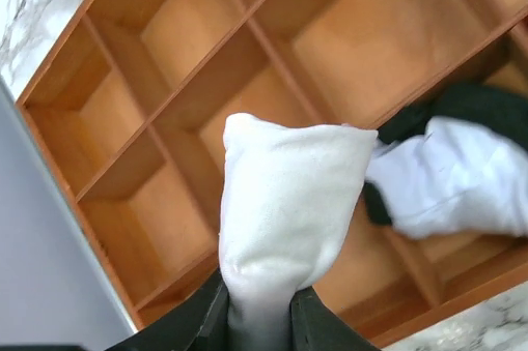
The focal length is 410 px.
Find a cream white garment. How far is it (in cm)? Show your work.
Pixel: (455, 178)
Edges: (486, 128), (486, 232)
Size in pixels = 232 - 128 = 104 px
Actual size ~ 4.6 cm
Depth = focal length * actual size / size in pixels = 410 * 4.6 / 104 = 18.1 cm
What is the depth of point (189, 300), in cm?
10.8
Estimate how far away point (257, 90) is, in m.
0.253
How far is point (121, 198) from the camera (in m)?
0.305
